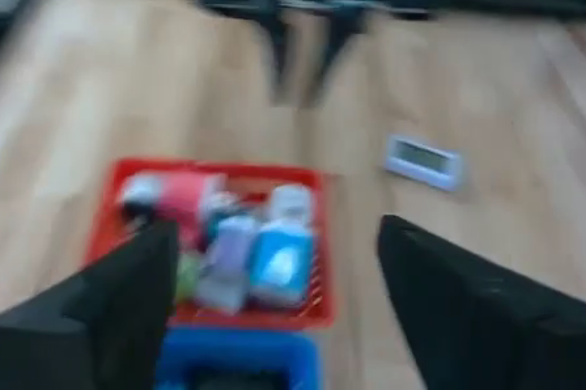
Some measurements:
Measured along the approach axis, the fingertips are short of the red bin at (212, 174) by 0.19 m.
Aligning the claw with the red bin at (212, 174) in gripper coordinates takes 0.03 m left and 0.06 m down.
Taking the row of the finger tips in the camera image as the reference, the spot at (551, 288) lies below it.
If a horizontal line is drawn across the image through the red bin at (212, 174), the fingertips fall below it.
